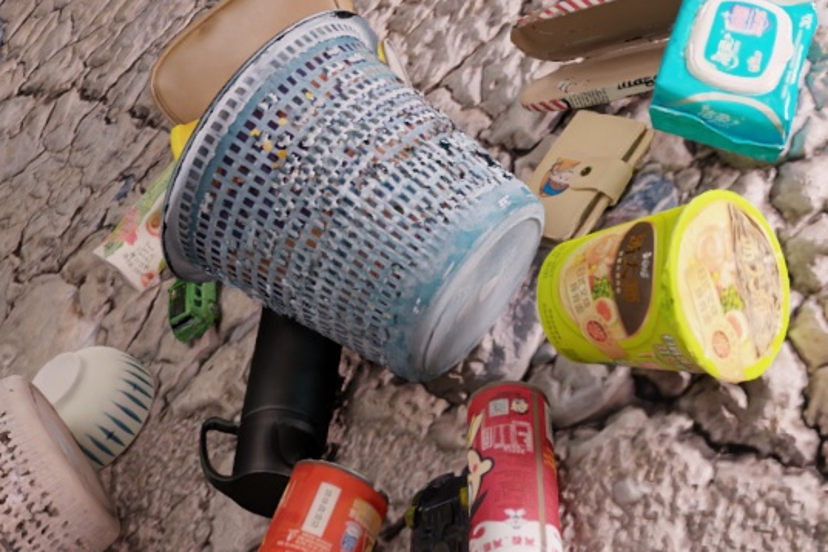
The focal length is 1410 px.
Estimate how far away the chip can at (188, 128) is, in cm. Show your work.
Edge pixels: (167, 139), (394, 50)
Real size across the line of sight ≈ 21.6 cm
Size in pixels = √((394 - 167)² + (139 - 50)²) = 244 px
Distance = focal length × real size / size in pixels = 1410 × 21.6 / 244 = 124.8 cm
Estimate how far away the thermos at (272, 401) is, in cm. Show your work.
Edge pixels: (320, 334), (231, 498)
Real size across the line of sight ≈ 13.9 cm
Size in pixels = √((320 - 231)² + (498 - 334)²) = 187 px
Distance = focal length × real size / size in pixels = 1410 × 13.9 / 187 = 104.8 cm
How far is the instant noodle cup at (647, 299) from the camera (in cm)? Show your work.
Edge pixels: (537, 286), (790, 288)
Real size across the line of sight ≈ 15.4 cm
Size in pixels = √((790 - 537)² + (288 - 286)²) = 253 px
Distance = focal length × real size / size in pixels = 1410 × 15.4 / 253 = 85.8 cm
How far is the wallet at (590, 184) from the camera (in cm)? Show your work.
Edge pixels: (629, 118), (545, 239)
Real size across the line of sight ≈ 10.8 cm
Size in pixels = √((629 - 545)² + (239 - 118)²) = 147 px
Distance = focal length × real size / size in pixels = 1410 × 10.8 / 147 = 103.6 cm
